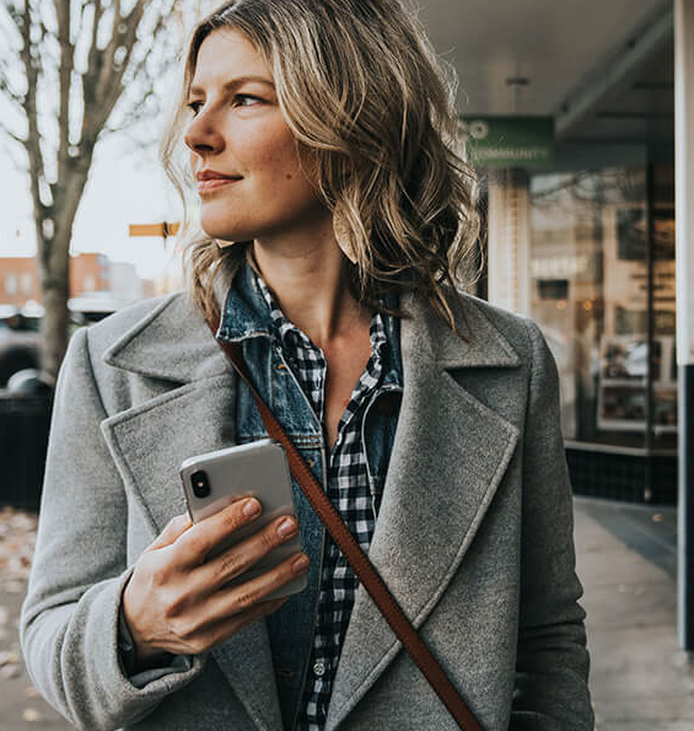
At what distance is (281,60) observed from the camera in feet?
5.05

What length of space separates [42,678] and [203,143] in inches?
29.3

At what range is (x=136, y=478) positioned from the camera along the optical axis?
1.47 meters

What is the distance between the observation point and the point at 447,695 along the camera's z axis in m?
1.42

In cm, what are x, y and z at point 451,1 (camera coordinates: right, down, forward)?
(65, -228, 705)

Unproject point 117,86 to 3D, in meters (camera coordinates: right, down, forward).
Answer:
(-2.08, -2.52, 10.07)

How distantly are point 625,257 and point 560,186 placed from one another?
4.02 ft

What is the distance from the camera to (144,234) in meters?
2.77

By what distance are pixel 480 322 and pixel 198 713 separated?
2.28 ft

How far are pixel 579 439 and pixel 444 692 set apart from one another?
10302 millimetres

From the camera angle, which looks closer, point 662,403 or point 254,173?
point 254,173

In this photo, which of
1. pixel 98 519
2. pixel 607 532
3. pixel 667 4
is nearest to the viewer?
pixel 98 519

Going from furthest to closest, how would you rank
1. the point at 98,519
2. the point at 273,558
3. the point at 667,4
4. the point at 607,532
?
the point at 607,532, the point at 667,4, the point at 98,519, the point at 273,558

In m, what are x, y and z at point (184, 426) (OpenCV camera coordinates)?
(-0.22, 0.08, 1.50)

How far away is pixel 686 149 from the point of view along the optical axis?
550cm

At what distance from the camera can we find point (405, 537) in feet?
4.77

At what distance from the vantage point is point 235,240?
5.20 feet

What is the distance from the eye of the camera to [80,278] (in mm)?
57123

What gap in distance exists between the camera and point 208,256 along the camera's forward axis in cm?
173

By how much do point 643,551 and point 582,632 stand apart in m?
7.20

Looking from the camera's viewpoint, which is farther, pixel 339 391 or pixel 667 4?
pixel 667 4

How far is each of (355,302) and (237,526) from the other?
0.62m
